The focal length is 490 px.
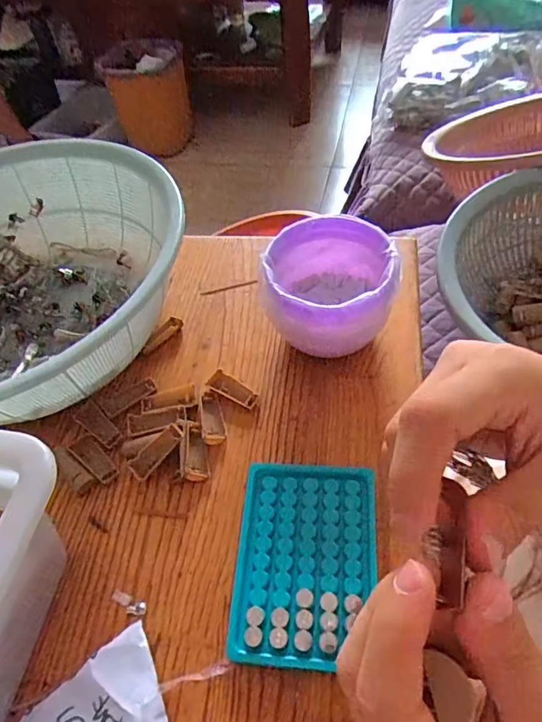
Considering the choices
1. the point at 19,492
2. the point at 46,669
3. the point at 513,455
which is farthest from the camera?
the point at 46,669

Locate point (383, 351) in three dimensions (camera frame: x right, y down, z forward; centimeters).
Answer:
(10.3, -0.8, 44.8)

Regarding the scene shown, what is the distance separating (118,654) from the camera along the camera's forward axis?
32.1cm

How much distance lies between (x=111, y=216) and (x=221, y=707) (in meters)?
0.467

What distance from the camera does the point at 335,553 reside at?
1.118 feet

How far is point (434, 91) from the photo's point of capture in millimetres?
814

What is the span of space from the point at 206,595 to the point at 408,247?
382 millimetres

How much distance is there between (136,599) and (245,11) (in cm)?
190.0

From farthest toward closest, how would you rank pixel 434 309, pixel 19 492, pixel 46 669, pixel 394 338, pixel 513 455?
pixel 434 309 → pixel 394 338 → pixel 46 669 → pixel 19 492 → pixel 513 455

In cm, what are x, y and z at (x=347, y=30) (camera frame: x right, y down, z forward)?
(29.2, -127.2, 188.3)

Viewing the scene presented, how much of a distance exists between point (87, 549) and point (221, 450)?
0.123m

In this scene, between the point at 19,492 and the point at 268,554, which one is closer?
the point at 19,492

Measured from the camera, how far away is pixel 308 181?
1548 mm

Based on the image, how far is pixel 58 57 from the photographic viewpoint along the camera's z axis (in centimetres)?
167.2

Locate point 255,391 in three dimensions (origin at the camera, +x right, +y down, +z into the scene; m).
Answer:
(-0.013, 0.027, 0.431)

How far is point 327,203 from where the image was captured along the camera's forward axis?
5.204 feet

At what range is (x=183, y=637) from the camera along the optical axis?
1.072 ft

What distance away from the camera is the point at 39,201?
1.750 ft

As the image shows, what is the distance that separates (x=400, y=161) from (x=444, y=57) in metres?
0.197

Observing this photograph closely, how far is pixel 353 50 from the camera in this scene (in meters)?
1.884

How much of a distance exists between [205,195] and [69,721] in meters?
1.444

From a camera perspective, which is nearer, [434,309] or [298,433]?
[298,433]
